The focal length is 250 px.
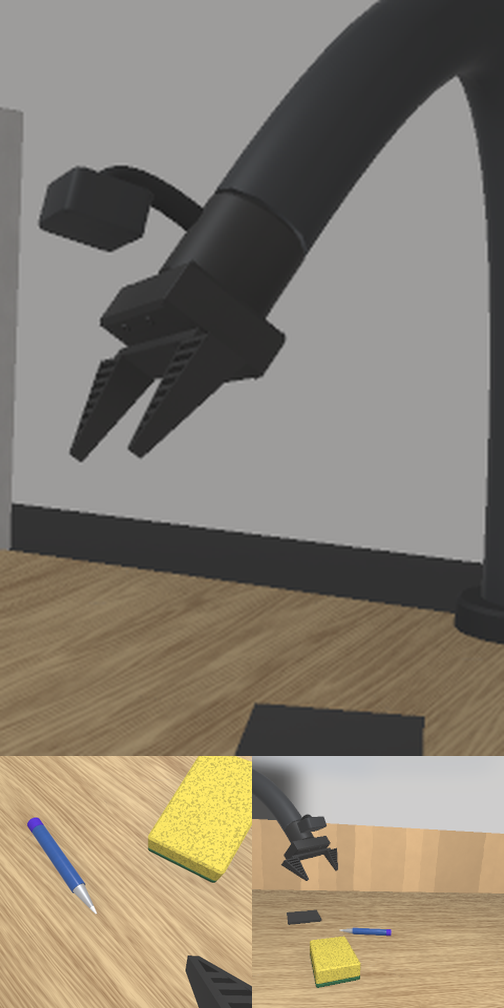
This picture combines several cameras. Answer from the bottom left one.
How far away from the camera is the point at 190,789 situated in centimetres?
24.0

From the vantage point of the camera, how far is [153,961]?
0.231 meters

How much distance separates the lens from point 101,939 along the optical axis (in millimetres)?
239

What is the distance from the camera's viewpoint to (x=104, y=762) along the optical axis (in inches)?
11.57

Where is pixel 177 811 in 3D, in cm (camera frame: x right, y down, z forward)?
(4.6, -6.4, 23.5)

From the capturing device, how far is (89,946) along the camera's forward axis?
23.8 cm

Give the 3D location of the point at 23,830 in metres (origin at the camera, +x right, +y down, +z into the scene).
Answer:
(-0.117, -0.059, 0.279)

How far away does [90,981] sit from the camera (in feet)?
0.753

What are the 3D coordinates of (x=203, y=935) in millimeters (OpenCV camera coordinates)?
(68, 48, 234)

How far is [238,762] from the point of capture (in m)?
0.244

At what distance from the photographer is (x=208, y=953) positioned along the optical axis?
0.229 meters

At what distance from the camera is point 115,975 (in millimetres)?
229

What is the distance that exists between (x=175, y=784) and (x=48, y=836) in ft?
0.482

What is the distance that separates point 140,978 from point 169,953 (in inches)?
1.34
